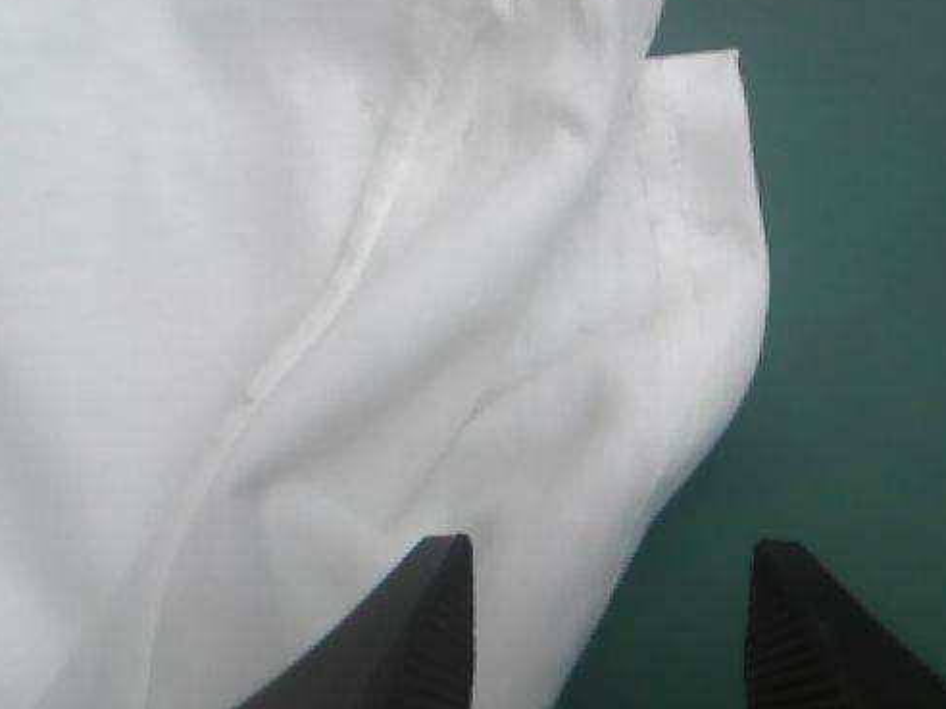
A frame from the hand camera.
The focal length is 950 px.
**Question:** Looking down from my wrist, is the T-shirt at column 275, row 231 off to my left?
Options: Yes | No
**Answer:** Yes

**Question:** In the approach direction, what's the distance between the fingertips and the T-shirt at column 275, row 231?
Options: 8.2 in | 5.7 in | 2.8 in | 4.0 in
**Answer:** 2.8 in

